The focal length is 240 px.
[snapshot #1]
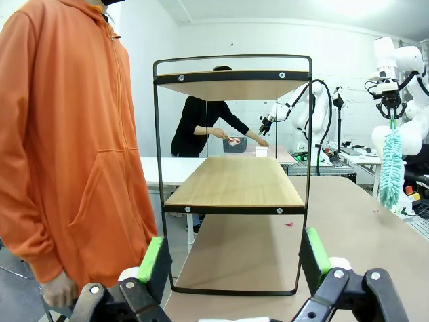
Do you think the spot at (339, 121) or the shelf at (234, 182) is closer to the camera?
The shelf at (234, 182)
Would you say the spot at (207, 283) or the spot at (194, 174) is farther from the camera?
The spot at (194, 174)
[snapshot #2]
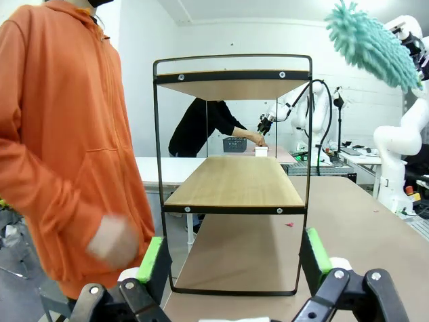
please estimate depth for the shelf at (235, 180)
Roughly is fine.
44 cm
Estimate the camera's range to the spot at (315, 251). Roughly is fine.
11 cm
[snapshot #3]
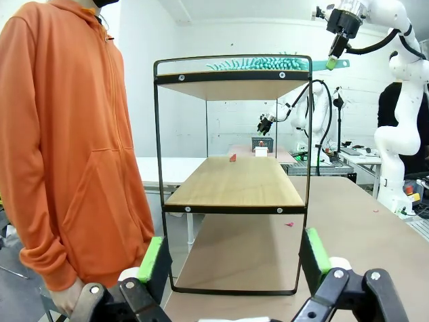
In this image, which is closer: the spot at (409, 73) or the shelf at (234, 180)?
The shelf at (234, 180)
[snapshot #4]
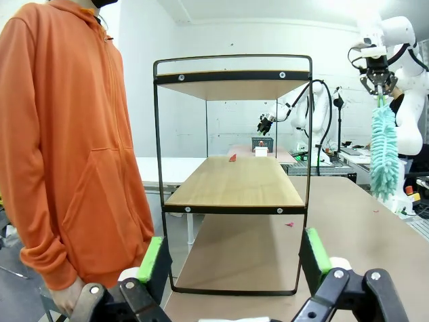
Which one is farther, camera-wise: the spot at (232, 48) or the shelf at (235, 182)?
The spot at (232, 48)
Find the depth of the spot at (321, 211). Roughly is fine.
68 cm
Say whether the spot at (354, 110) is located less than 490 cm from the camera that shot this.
Yep
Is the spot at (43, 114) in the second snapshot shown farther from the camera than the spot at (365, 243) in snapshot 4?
Nope
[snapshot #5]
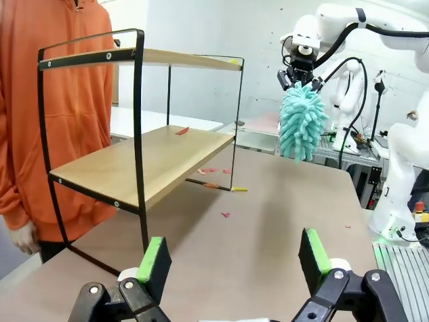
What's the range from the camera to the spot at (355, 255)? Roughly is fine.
43 cm
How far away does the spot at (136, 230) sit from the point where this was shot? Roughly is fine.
48 cm
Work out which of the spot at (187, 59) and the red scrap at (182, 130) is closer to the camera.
The spot at (187, 59)
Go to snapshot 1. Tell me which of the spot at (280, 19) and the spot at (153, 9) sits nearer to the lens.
The spot at (153, 9)
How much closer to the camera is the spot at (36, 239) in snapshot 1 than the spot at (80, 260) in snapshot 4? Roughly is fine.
12 cm
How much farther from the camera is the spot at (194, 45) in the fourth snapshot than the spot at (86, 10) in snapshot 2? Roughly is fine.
301 cm
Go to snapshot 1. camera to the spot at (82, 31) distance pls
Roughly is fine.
40 cm
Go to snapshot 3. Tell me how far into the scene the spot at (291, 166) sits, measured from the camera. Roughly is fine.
197 cm
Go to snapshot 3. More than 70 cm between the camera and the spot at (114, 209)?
Nope
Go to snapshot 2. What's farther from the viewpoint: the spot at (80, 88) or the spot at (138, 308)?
The spot at (80, 88)
